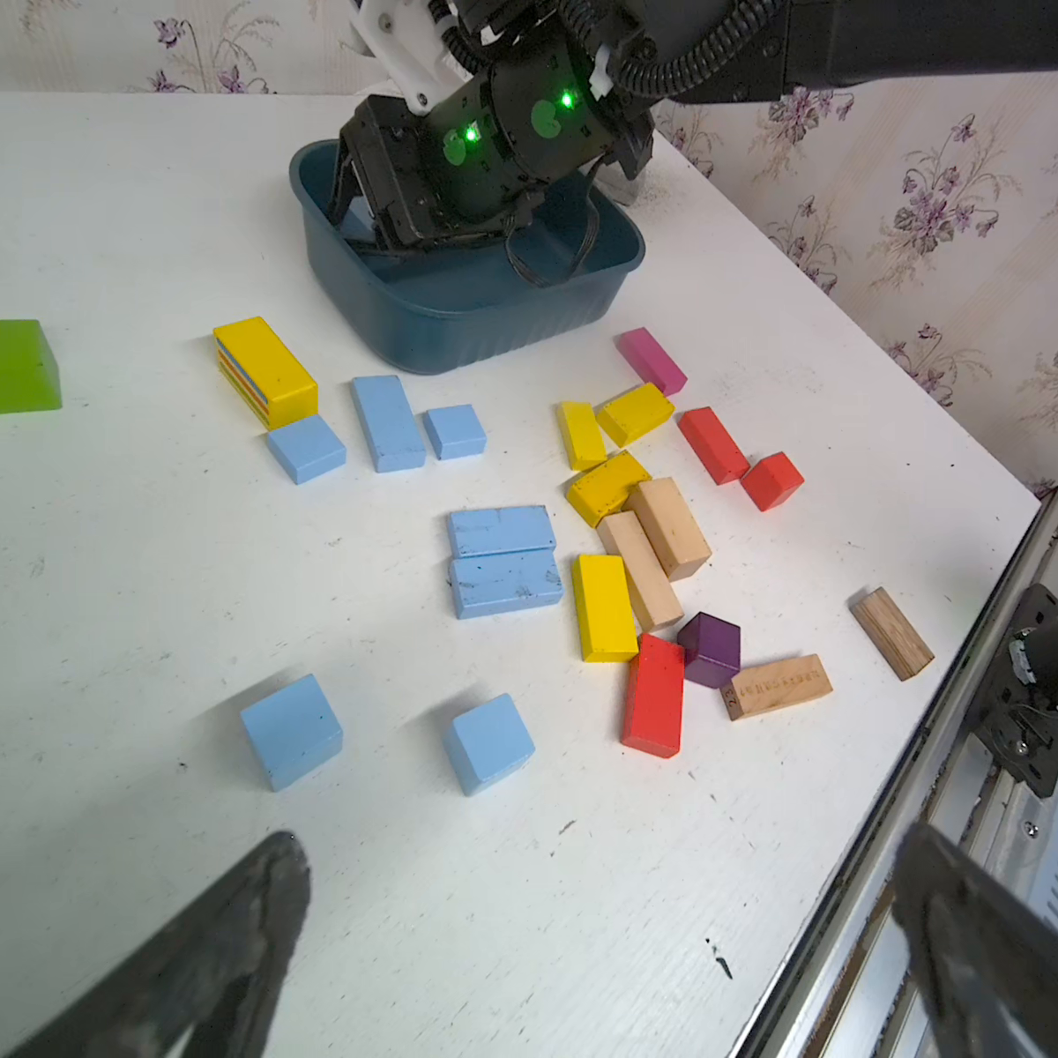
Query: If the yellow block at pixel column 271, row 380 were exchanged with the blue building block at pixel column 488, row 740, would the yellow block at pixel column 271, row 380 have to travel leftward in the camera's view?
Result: no
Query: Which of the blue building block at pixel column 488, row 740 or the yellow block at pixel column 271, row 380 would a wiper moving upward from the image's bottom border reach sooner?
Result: the blue building block
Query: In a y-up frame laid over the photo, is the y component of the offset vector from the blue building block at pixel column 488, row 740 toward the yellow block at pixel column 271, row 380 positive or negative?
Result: positive
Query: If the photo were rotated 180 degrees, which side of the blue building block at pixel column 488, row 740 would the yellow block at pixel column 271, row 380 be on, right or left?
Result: right
